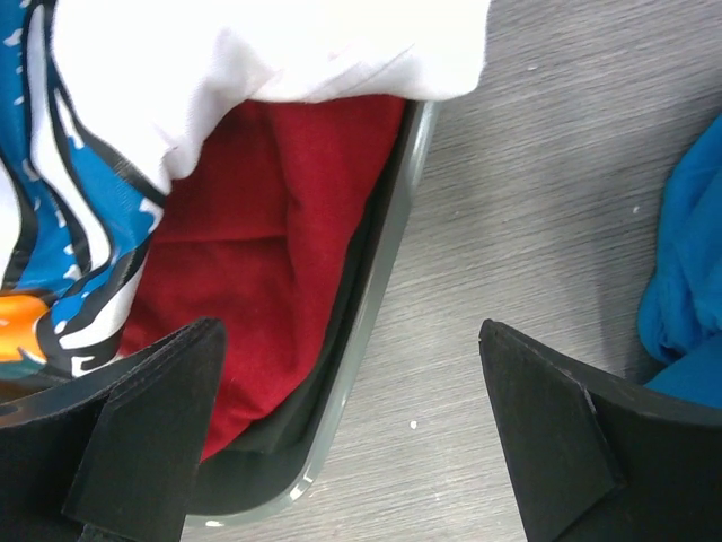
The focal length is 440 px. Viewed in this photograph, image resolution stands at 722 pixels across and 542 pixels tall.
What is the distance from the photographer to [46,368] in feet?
0.474

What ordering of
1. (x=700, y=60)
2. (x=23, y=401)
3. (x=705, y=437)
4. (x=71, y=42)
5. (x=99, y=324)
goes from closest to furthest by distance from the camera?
(x=705, y=437) < (x=23, y=401) < (x=71, y=42) < (x=99, y=324) < (x=700, y=60)

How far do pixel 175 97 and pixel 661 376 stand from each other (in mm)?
241

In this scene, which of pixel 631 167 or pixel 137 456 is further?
pixel 631 167

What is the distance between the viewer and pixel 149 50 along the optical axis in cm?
11.0

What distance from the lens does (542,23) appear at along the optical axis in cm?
19.7

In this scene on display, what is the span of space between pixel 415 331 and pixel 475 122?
0.115m

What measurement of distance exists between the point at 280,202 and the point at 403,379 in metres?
0.146

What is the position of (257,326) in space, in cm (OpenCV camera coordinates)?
(-4.2, 2.1, 17.8)

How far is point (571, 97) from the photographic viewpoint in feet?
0.683

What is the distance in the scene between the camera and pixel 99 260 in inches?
5.52

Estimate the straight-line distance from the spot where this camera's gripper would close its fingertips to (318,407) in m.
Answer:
0.064

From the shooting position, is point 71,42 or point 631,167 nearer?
point 71,42

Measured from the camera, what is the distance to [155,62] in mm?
111

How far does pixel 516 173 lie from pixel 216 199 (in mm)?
145

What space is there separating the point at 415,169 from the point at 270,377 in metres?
0.101

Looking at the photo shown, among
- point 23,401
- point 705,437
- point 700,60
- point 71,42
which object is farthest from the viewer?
point 700,60

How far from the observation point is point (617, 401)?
0.254ft

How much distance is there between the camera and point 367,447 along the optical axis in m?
0.279

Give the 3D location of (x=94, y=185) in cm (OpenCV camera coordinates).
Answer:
(-7.2, -2.4, 11.8)

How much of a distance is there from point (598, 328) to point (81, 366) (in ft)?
0.819

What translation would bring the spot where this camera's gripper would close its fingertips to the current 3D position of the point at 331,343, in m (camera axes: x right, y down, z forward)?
(-0.010, 0.011, 0.037)

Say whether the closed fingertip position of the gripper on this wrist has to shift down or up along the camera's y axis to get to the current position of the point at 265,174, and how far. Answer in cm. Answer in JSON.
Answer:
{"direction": "up", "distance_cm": 5.3}

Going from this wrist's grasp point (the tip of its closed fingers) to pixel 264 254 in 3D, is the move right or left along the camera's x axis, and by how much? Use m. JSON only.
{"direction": "left", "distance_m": 0.034}

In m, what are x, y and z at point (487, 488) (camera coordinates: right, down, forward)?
(0.083, 0.142, 0.291)

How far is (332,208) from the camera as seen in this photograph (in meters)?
0.144

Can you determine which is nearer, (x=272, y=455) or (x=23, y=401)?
(x=23, y=401)
